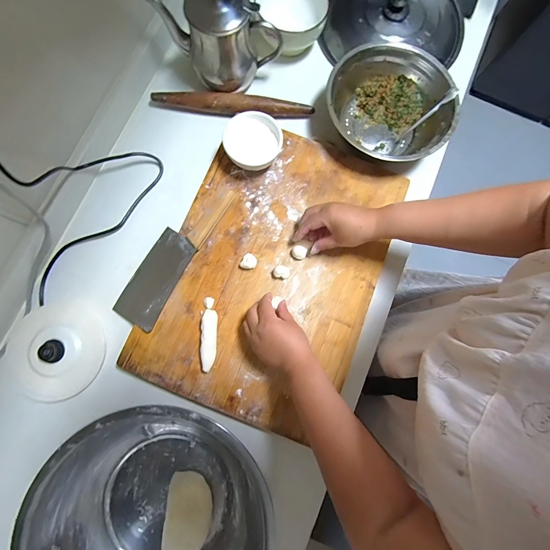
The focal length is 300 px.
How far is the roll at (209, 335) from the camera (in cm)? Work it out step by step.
Endpoints: (210, 297), (207, 373)
Actual span: about 12.4 cm
Span in the image = sqrt((210 - 207)^2 + (373 - 297)^2) = 76 px
Distance from the camera = focal length * actual span / span in the image = 300 * 12.4 / 76 = 48.9 cm
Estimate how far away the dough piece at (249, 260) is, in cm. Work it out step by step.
Endpoints: (239, 263), (257, 263)
Actual span: about 3.0 cm
Span in the image = 257 - 239 = 18 px
Distance from the camera = focal length * actual span / span in the image = 300 * 3.0 / 18 = 50.0 cm
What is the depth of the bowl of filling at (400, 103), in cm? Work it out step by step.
Endpoints: (326, 102), (460, 102)
Actual span: about 25.1 cm
Span in the image = 460 - 326 = 134 px
Distance from the camera = focal length * actual span / span in the image = 300 * 25.1 / 134 = 56.2 cm
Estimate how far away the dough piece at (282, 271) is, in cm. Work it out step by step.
Endpoints: (272, 272), (290, 272)
Actual span: about 3.1 cm
Span in the image = 290 - 272 = 18 px
Distance from the camera = focal length * actual span / span in the image = 300 * 3.1 / 18 = 51.7 cm
